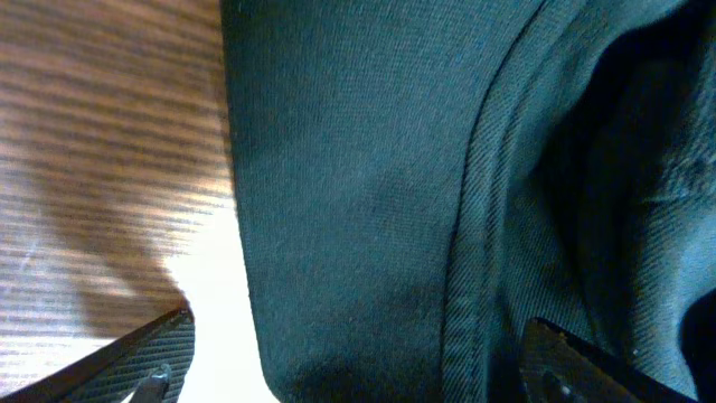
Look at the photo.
The gap between the jaw tips and the garment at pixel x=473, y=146 is about 6 cm.
